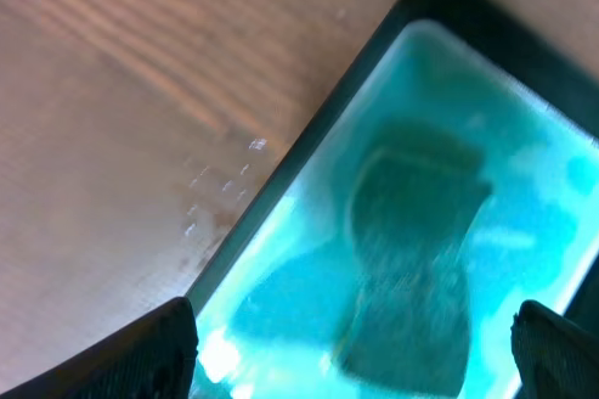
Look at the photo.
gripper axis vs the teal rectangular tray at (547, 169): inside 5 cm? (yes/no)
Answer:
No.
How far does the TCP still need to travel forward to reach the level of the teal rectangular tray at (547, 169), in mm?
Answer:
Approximately 142 mm.
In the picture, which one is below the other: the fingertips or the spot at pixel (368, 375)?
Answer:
The spot at pixel (368, 375).
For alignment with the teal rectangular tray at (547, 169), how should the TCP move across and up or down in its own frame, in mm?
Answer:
115 mm right, 25 mm down.
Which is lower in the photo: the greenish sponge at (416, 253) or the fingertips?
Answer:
The fingertips.
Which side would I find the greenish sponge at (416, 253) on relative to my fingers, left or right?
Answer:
Right.
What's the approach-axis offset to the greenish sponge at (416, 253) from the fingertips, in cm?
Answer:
Approximately 8.7 cm.
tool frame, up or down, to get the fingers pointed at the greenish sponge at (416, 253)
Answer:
Down.
